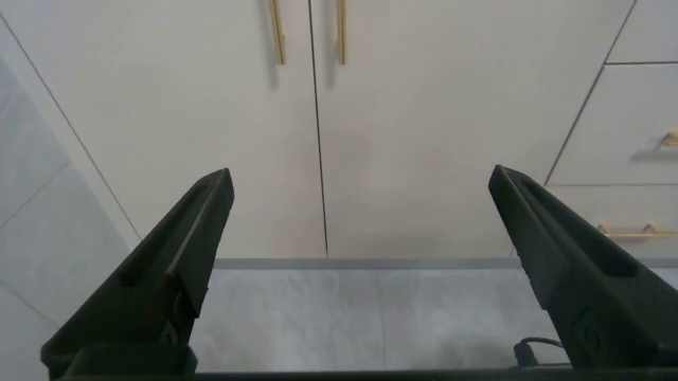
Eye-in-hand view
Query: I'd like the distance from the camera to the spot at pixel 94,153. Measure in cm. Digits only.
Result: 58.9
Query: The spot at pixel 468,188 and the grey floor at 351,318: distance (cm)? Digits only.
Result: 39.1
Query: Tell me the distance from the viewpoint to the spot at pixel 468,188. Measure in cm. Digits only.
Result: 65.3
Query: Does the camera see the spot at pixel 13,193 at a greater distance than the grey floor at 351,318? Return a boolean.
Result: False
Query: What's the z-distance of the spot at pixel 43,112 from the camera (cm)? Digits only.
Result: 53.1
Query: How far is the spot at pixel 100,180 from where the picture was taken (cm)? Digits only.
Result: 63.0
